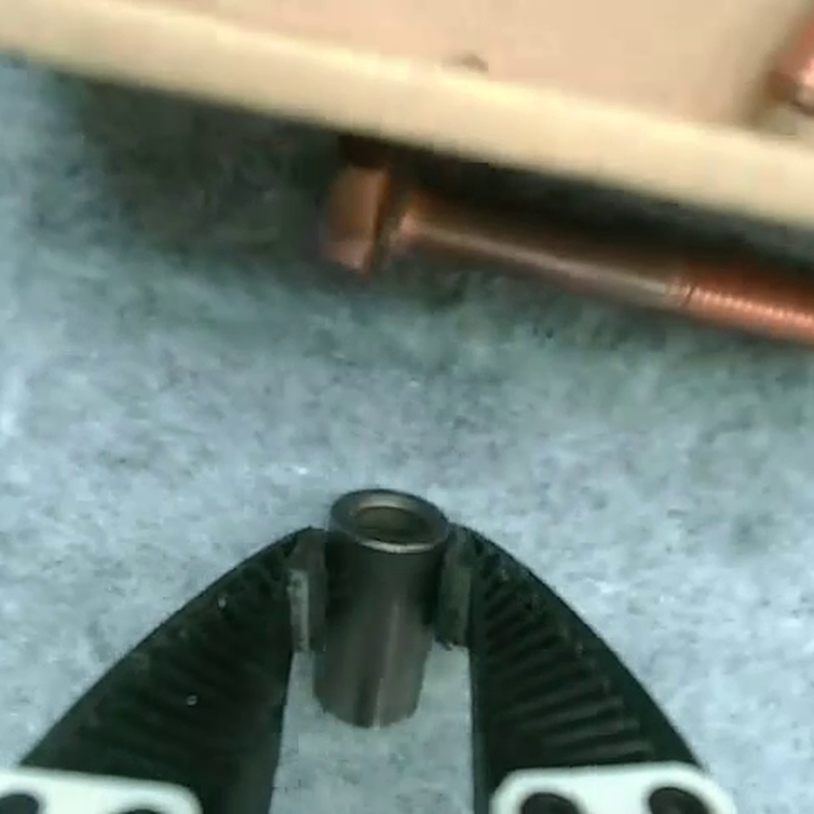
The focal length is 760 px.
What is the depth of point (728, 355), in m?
0.110
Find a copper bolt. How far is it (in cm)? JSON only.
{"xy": [584, 268], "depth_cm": 9.7}
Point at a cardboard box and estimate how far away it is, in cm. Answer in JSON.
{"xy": [395, 105], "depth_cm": 5.0}
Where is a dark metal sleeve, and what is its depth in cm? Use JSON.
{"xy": [377, 599], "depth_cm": 11.0}
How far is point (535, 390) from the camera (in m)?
0.113
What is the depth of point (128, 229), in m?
0.104
